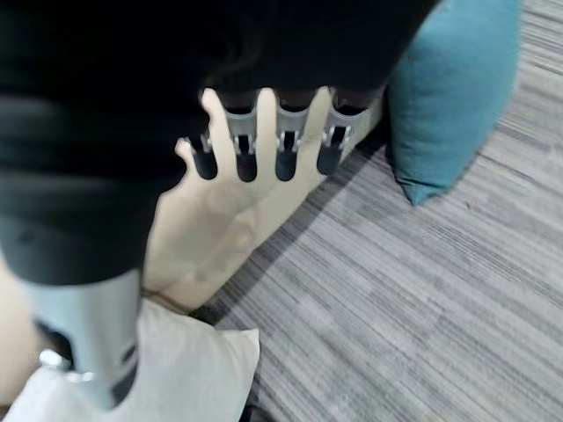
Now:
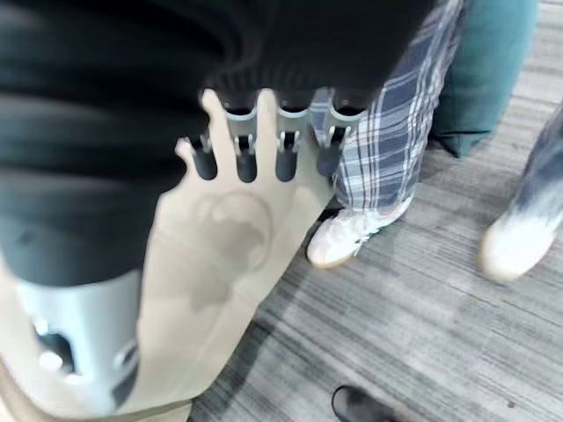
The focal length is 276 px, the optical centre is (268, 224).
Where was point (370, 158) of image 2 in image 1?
moved
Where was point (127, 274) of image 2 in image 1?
on the gripper
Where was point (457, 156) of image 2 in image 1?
[413, 204]
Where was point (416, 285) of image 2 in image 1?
[342, 321]
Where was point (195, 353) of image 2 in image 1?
hidden
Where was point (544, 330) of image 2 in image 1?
[446, 389]
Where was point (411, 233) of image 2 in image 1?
[350, 270]
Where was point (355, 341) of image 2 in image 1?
[273, 363]
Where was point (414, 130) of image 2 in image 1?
moved
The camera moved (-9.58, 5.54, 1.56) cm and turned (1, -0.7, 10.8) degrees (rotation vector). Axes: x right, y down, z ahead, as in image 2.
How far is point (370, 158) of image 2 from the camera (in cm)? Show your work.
In image 1: it moved, so can't triangulate
Depth ≈ 37.0 cm
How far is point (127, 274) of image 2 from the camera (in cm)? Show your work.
In image 1: it moves with the camera, so can't triangulate
Depth ≈ 6.6 cm
